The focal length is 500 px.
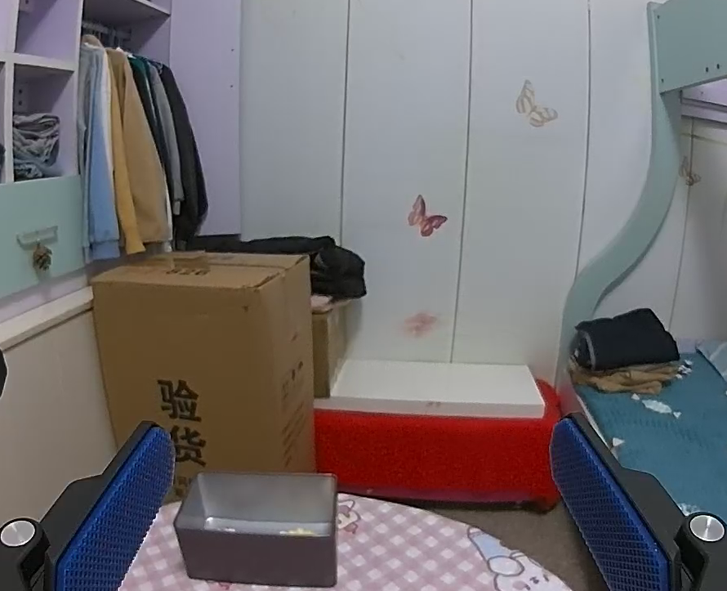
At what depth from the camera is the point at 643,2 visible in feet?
4.37

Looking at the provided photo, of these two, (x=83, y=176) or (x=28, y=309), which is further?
(x=83, y=176)

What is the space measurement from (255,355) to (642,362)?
114.1 centimetres

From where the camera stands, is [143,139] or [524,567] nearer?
[524,567]

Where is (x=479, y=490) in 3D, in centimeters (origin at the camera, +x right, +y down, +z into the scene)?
(36.0, 60.6, 146.1)

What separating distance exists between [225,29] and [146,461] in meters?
1.73

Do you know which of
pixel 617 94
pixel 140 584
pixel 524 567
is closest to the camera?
pixel 140 584

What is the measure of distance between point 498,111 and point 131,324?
1.25 m

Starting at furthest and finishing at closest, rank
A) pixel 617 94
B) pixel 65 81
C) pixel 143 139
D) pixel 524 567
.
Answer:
pixel 617 94, pixel 143 139, pixel 65 81, pixel 524 567

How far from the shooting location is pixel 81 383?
3.429 feet

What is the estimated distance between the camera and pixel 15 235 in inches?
36.13

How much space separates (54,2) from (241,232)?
3.320ft

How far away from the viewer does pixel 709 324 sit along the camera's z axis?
1571mm

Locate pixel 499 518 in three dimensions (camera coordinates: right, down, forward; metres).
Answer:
(0.440, 0.719, 1.477)

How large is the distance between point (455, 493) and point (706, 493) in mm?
787

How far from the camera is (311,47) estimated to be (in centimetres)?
154.3

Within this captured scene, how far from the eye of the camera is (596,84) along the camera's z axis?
4.733 feet

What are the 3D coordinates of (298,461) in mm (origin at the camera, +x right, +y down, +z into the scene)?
(-166, 427, 1245)

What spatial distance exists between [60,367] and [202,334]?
0.35 metres

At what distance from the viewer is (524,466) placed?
1418mm

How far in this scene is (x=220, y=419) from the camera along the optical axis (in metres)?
1.08

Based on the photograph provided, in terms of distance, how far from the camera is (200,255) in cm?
131.1

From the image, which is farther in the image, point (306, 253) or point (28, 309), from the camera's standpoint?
point (306, 253)
